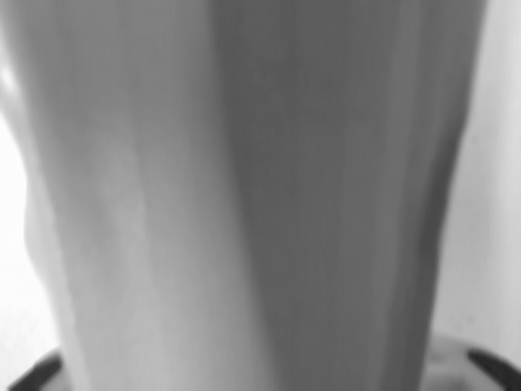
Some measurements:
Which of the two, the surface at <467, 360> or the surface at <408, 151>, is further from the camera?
the surface at <408, 151>
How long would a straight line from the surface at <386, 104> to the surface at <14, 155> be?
approximately 14.3cm
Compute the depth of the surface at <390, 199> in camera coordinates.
approximately 14.8cm
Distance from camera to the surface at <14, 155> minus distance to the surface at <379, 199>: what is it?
approximately -4.0cm
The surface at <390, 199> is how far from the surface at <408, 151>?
approximately 2.3cm
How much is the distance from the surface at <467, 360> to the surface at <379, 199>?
approximately 9.3cm
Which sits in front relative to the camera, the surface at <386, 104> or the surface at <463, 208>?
the surface at <386, 104>
